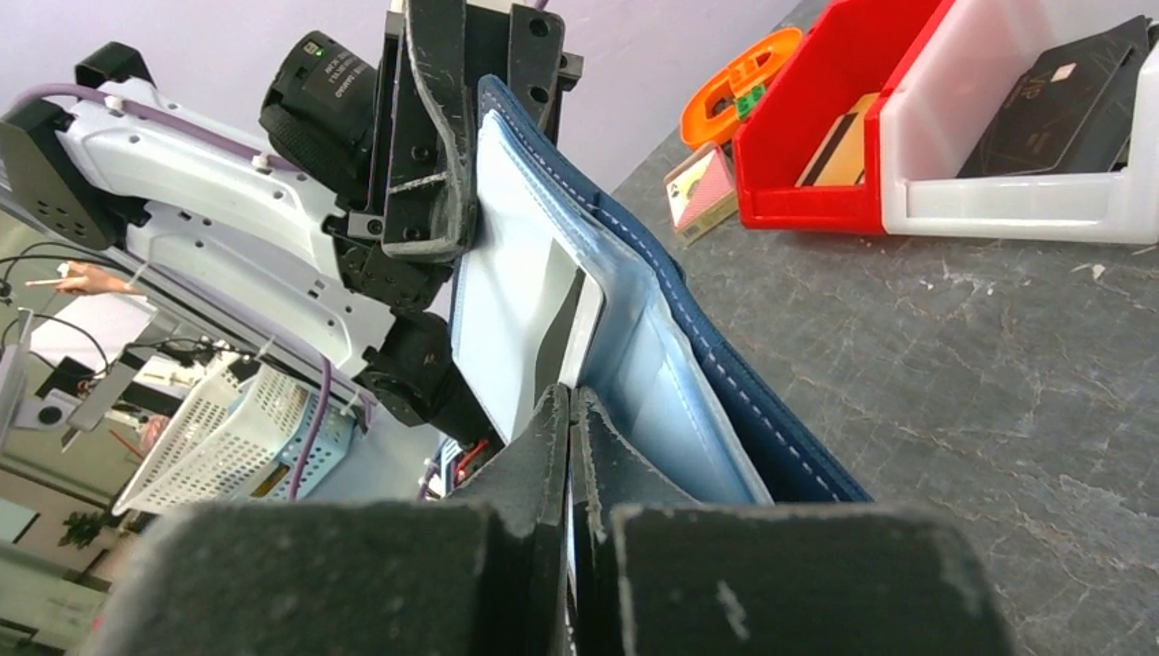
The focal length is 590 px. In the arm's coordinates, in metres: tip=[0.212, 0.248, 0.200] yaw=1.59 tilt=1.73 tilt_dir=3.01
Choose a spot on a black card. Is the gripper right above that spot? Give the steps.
Black card: at (1059, 126)
Going straight down, the gripper lands at: (570, 396)
Gap right in the picture ≈ 0.189 m
Gap up in the picture ≈ 0.198 m
Picture right, in the arm's axes = (cos(yaw), sin(yaw)) = (cos(1.59), sin(1.59)) = (-0.019, 1.000)
Picture up, in the arm's axes = (-sin(yaw), cos(yaw)) = (-1.000, -0.019)
Move = gap right × picture right + gap up × picture up = 0.189 × (-0.019, 1.000) + 0.198 × (-1.000, -0.019) = (-0.202, 0.185) m
Goal = tip + move = (0.212, 0.248) + (-0.202, 0.185) = (0.010, 0.433) m
Length of the move = √((-0.202)² + 0.185²) = 0.274 m
Lined up (within 0.02 m)? 0.274 ≥ 0.02, so no
